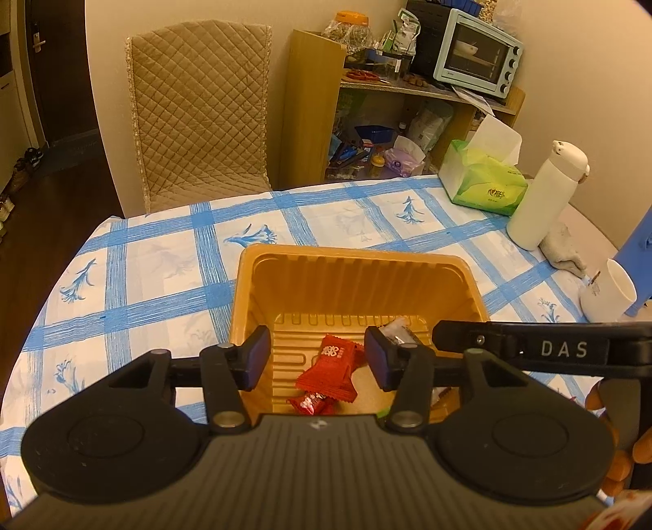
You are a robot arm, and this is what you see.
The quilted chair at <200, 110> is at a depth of 31.1 inches.
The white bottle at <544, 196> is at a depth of 14.0 inches.
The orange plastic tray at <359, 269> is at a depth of 10.5 inches.
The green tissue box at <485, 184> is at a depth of 16.8 inches.
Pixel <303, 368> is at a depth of 9.9 inches.
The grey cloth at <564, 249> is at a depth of 15.4 inches.
